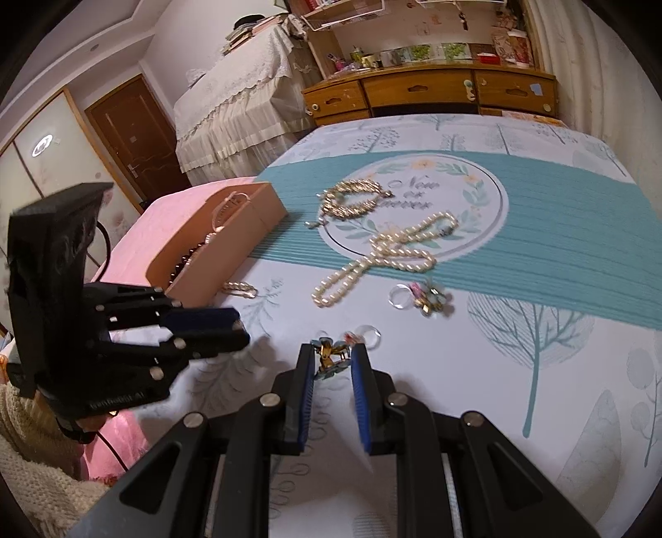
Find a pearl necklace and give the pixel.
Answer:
(385, 257)

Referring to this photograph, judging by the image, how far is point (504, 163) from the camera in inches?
8.95

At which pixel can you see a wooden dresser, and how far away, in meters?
(430, 93), 0.752 meters

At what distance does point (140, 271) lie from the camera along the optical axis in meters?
0.773

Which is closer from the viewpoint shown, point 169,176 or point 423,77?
point 423,77

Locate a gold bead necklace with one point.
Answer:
(354, 199)

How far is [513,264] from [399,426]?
150 millimetres

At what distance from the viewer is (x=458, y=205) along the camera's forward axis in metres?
0.209

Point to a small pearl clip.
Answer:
(240, 289)

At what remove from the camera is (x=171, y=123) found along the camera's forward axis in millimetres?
2280

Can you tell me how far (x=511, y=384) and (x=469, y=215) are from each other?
0.149m

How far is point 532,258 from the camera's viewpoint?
0.147 meters

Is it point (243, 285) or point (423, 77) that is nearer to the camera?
point (243, 285)

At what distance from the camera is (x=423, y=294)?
164 mm

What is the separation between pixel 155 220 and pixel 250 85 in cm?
95.4

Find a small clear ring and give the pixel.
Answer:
[368, 331]

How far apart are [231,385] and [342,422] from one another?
94 millimetres

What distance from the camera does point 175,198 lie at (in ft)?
3.979

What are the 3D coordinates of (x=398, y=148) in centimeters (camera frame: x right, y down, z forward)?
(9.8, -20.2, 32.6)

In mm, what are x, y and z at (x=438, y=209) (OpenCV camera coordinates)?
(99, -71, 215)

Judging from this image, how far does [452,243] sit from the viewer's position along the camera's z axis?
18.5 centimetres

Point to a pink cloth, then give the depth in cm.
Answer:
(174, 207), 108.1 cm

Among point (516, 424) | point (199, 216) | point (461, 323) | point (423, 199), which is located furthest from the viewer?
point (199, 216)
